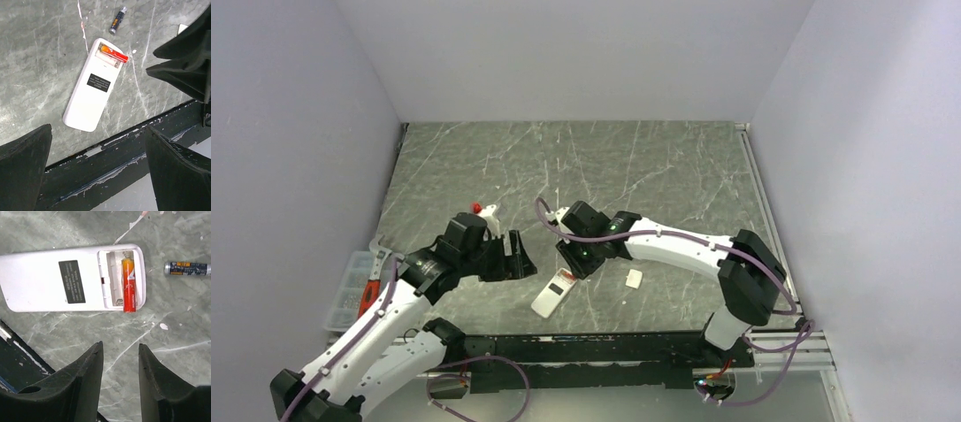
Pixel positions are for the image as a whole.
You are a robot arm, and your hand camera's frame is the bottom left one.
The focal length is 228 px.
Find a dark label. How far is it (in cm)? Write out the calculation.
Position in the image: (71, 281)
Edge pixels: (67, 261), (76, 303)
Apparent size = √((76 - 67)² + (303 - 261)²) = 43 px
Real size ≈ 3.6 cm
Distance from the camera = focal length × real size / apparent size = 228 × 3.6 / 43 = 19.1 cm
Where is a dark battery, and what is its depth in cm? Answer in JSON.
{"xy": [191, 268], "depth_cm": 17.7}
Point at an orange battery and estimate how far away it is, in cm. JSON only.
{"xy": [127, 286], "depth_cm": 18.0}
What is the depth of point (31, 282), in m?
0.20
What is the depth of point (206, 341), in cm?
20.9
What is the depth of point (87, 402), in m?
0.09
